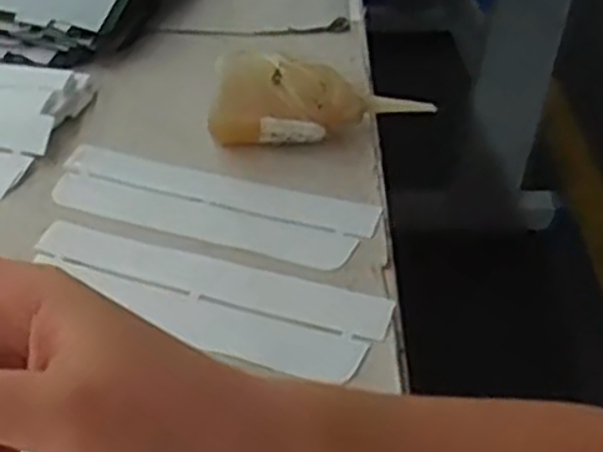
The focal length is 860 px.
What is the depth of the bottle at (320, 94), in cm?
63.4
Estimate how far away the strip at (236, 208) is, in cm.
59.7
